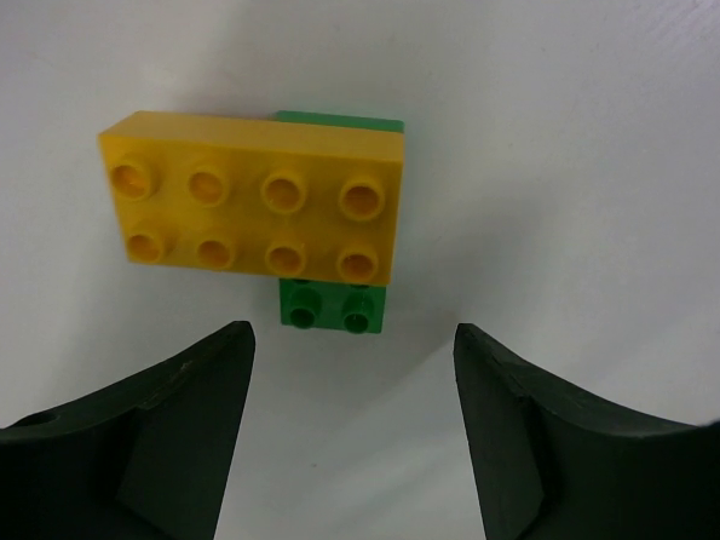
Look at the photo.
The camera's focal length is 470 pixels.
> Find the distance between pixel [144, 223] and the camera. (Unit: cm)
10.7 centimeters
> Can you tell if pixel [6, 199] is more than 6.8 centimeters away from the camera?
yep
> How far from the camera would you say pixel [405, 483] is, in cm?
20.5 centimeters
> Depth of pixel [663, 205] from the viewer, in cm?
12.5 centimeters
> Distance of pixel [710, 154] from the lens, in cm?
11.7 centimeters
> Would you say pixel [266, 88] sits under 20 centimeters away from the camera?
yep
